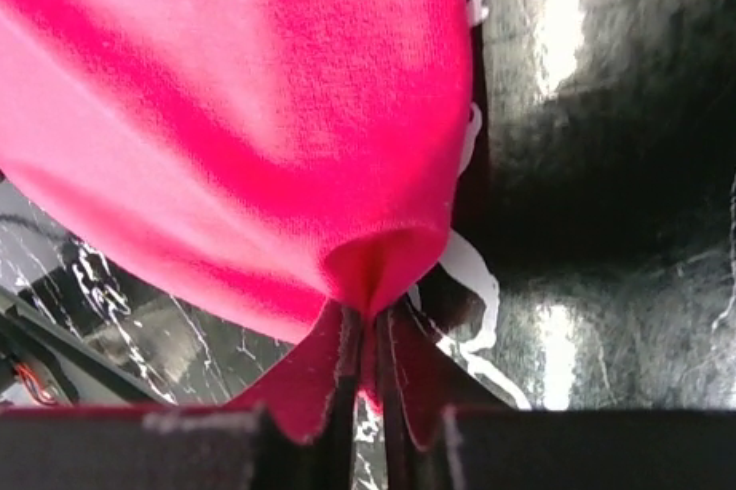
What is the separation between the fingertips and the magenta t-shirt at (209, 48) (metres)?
0.07 meters
